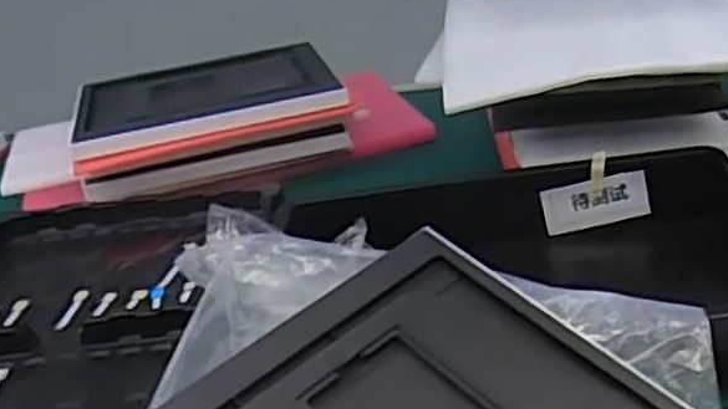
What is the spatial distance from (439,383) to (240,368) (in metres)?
0.130

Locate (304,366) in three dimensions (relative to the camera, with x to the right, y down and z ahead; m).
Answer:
(-0.036, 0.105, 0.577)

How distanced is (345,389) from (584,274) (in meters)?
0.382

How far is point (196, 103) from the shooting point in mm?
1072

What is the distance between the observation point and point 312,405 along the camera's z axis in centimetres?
55.5

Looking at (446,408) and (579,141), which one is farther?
(579,141)

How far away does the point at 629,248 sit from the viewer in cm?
85.2

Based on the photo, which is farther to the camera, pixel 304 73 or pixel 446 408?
pixel 304 73

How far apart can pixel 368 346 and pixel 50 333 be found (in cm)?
34.1

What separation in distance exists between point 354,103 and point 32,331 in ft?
1.418

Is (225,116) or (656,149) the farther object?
(225,116)

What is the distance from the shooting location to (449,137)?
112.6 cm

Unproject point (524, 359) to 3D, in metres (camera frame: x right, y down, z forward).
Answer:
(0.106, 0.102, 0.558)

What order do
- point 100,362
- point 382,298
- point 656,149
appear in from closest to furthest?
1. point 382,298
2. point 100,362
3. point 656,149

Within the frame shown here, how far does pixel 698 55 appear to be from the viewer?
73.3 centimetres

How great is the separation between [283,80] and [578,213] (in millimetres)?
424

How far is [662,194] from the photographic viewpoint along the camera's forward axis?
0.826 meters

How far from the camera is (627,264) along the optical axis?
854mm

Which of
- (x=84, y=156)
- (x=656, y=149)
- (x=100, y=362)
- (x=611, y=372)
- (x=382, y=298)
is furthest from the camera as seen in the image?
(x=84, y=156)

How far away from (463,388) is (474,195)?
1.069 feet

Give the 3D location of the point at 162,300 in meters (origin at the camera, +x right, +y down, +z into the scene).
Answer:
(-0.173, 0.086, 0.818)

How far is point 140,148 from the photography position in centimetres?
101.7

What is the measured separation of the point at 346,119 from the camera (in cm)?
105.8
